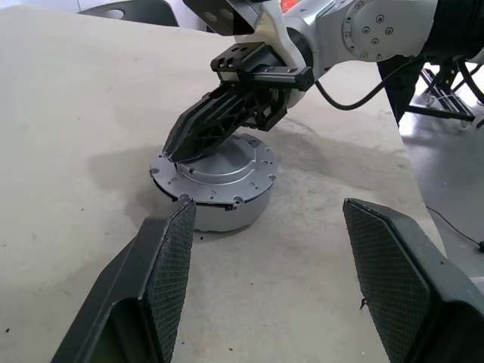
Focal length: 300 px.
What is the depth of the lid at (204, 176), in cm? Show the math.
True size ~ 9.2 cm
Edge pixels: (159, 187), (276, 160)
Size in the image = sqrt((276 - 159)**2 + (187 - 160)**2) = 120 px
Depth = focal length * true size / size in the image = 300 * 9.2 / 120 = 23.0 cm
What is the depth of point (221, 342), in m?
0.17
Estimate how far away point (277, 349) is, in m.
0.17
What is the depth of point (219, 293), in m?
0.19
